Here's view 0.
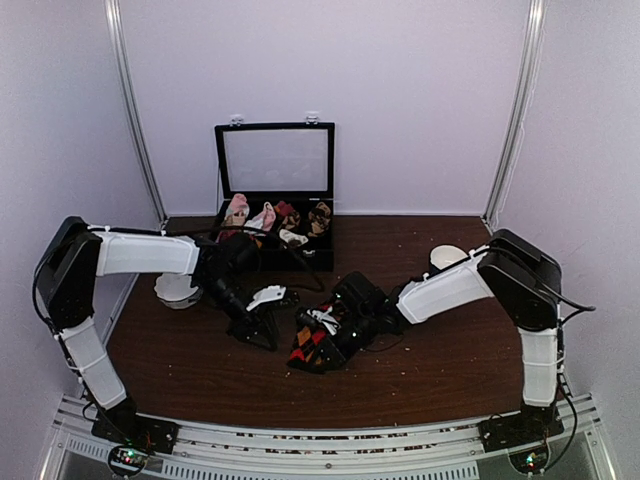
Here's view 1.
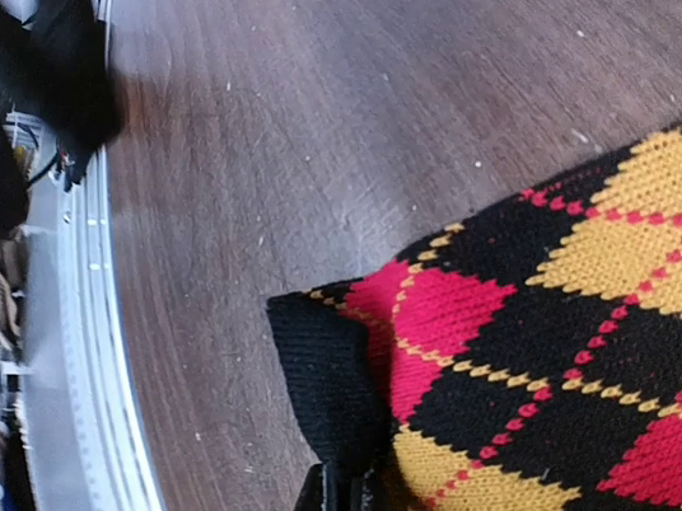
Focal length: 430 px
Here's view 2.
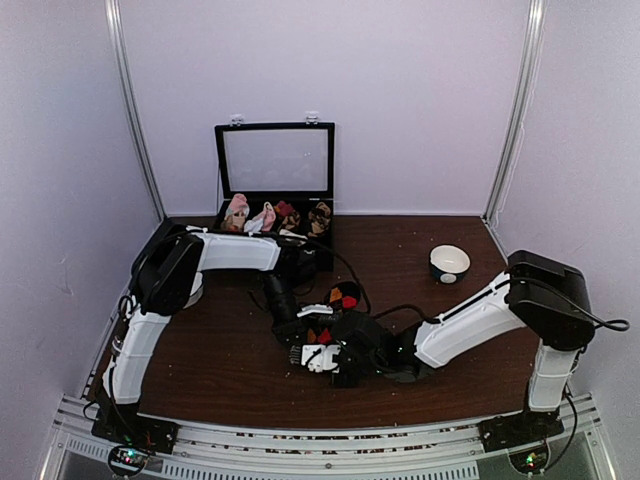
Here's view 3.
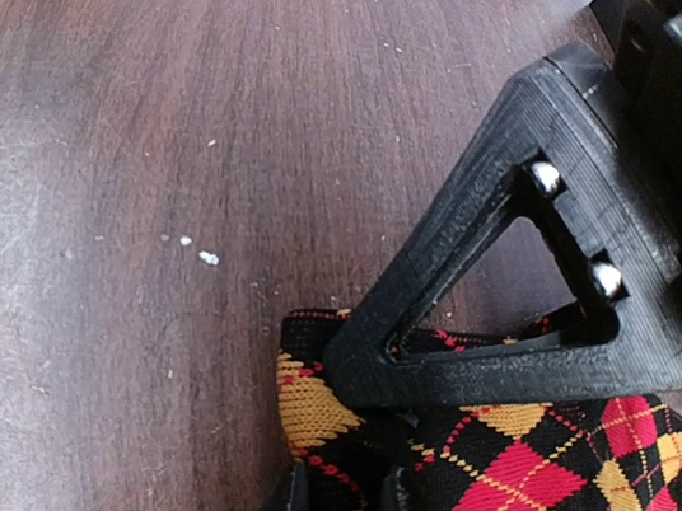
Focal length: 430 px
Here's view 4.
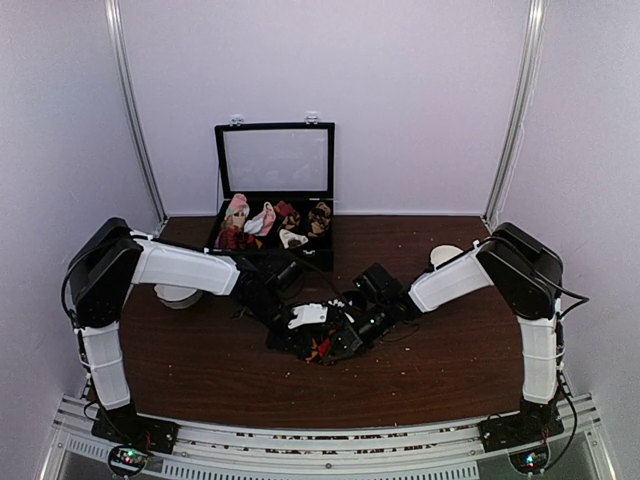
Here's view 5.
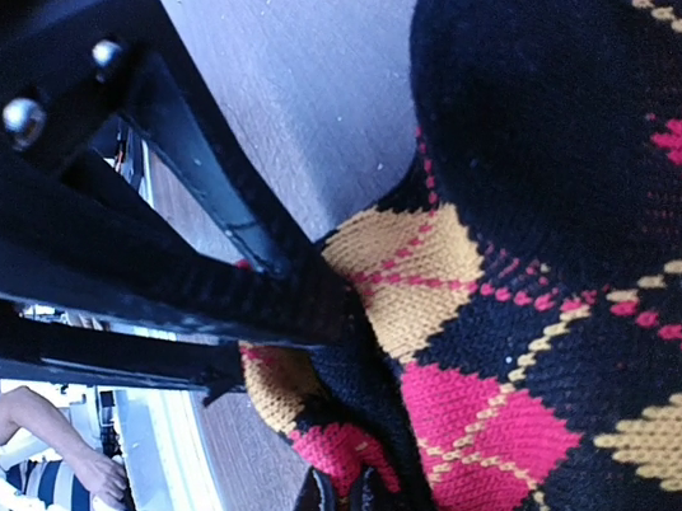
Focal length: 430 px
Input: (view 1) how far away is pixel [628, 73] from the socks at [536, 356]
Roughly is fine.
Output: Roughly 6 cm.
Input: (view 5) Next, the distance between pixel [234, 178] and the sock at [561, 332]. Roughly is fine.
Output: About 6 cm, straight-line.
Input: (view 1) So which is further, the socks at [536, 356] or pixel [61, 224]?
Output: Pixel [61, 224] sits farther back.
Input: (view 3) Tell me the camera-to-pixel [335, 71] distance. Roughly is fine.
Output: The depth is 14 cm.
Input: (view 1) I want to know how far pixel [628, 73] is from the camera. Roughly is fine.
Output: Roughly 6 cm from the viewpoint.
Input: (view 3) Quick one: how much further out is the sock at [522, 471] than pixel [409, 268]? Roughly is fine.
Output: The gap is 3 cm.
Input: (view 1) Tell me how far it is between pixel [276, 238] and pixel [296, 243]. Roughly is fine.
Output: I get 1 cm.
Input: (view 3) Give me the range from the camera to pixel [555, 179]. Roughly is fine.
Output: Maybe 7 cm.
